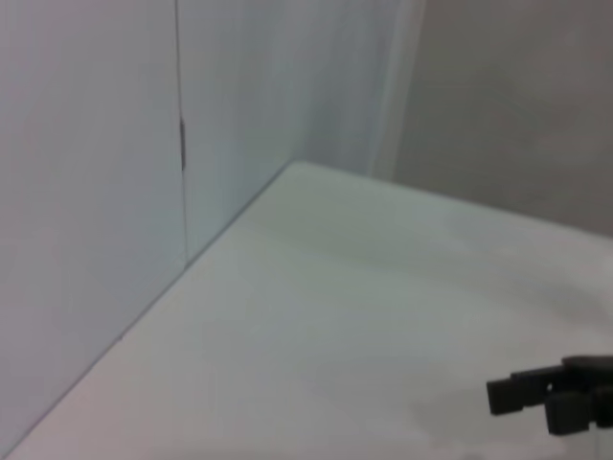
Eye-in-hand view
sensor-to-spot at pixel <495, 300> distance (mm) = 559
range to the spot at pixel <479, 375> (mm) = 478
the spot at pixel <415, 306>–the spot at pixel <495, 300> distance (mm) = 81
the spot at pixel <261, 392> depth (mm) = 444
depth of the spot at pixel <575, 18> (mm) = 1133
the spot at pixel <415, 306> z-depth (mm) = 542
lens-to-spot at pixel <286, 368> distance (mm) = 465
